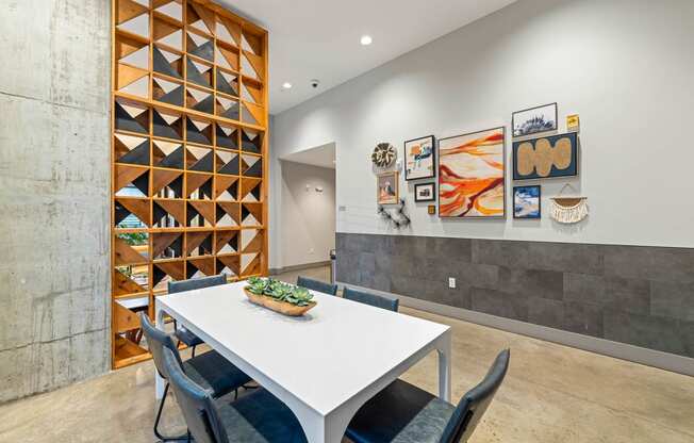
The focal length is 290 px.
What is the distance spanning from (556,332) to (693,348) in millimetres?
924

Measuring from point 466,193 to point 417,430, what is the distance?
2.98 meters

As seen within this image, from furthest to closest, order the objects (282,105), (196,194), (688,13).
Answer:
(282,105) → (196,194) → (688,13)

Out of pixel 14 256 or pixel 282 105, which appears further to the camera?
pixel 282 105

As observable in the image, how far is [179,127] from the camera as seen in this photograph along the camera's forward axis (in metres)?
2.99

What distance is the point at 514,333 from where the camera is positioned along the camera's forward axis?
10.7 feet

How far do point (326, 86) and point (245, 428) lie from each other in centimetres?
525

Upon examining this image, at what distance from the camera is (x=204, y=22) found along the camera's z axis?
124 inches

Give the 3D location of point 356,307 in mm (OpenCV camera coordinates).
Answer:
(57, 542, 1828)

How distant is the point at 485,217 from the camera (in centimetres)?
348

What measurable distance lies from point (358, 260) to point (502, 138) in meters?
2.77

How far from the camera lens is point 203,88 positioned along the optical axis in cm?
308

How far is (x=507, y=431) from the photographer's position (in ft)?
5.87

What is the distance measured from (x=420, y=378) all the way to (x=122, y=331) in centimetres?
265

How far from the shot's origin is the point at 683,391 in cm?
216

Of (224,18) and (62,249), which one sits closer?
(62,249)

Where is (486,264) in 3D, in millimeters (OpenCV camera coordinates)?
(1685, 519, 3479)

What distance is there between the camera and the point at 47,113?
2227mm

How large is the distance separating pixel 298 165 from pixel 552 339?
19.3 feet

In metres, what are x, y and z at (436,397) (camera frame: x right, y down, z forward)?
(0.44, 0.86, 1.41)

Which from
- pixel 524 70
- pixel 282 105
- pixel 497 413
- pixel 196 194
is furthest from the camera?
pixel 282 105

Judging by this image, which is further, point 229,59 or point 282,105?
point 282,105

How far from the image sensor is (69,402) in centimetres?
209
